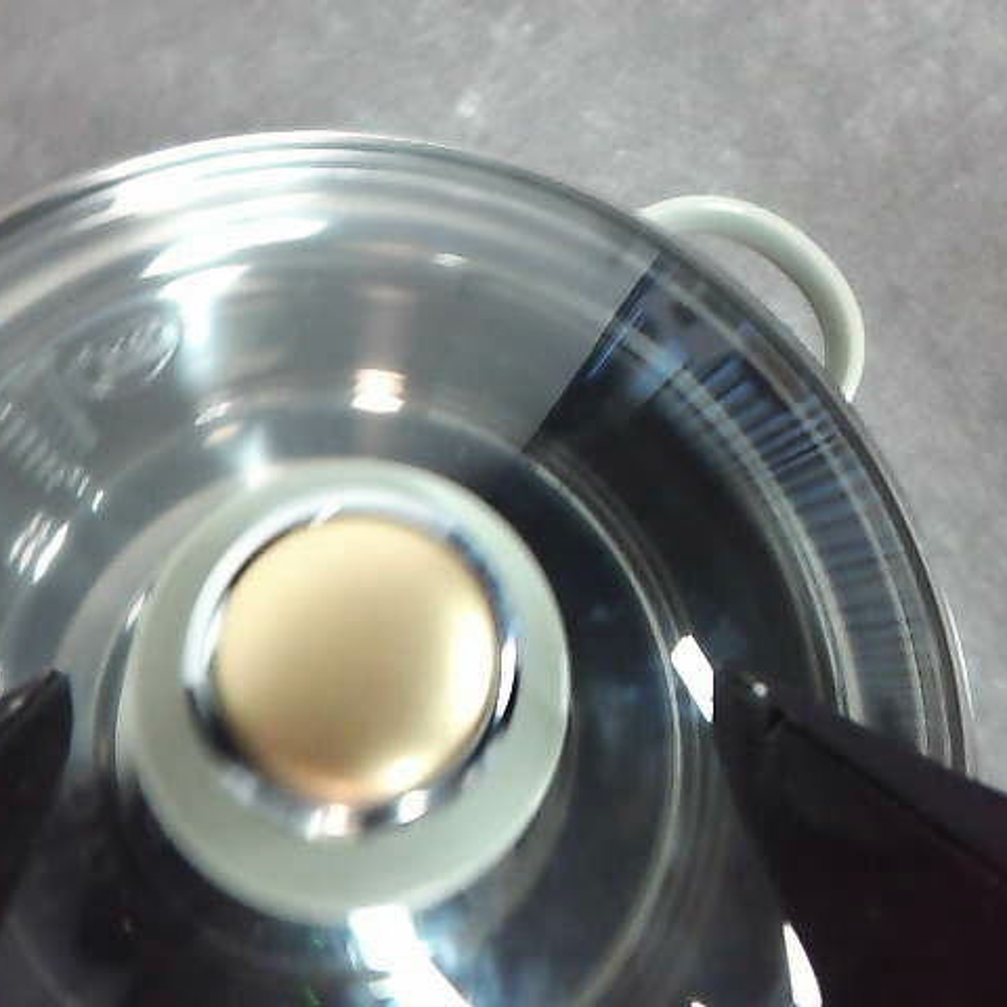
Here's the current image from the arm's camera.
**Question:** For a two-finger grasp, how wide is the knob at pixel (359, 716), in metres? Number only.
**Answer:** 0.039

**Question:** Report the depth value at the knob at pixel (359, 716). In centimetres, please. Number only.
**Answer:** 12.5

